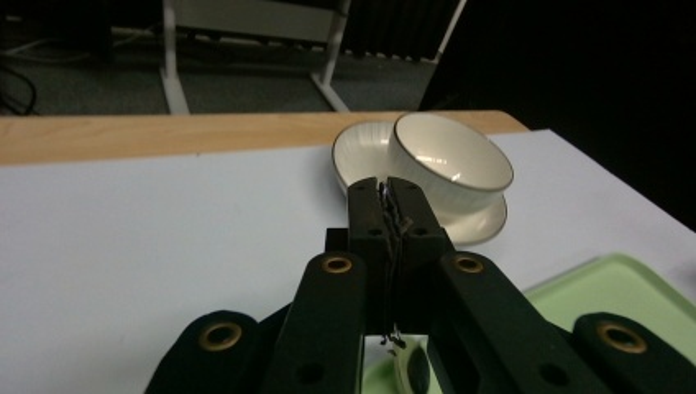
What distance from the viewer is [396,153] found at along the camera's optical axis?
30.6 cm

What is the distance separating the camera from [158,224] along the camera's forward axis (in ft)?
0.86

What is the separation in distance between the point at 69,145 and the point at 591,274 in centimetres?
51.4

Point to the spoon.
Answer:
[407, 370]

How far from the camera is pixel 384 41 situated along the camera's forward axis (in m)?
2.44

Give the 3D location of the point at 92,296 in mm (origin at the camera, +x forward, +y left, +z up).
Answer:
(211, 153, -59)

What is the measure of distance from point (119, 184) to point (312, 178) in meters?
0.16

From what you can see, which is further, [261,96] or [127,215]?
[261,96]

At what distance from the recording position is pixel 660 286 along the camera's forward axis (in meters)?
0.37

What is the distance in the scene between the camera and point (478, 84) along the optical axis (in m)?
1.37

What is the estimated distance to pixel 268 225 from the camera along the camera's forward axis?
291 millimetres

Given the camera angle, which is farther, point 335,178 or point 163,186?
point 335,178

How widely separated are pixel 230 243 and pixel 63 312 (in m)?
0.10

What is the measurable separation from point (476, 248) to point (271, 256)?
0.644 ft

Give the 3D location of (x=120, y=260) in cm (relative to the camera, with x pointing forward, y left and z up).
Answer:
(23.3, 15.0, -4.1)

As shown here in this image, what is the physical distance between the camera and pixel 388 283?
0.273ft

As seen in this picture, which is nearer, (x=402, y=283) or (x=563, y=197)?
(x=402, y=283)

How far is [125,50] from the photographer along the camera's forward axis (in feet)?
5.56
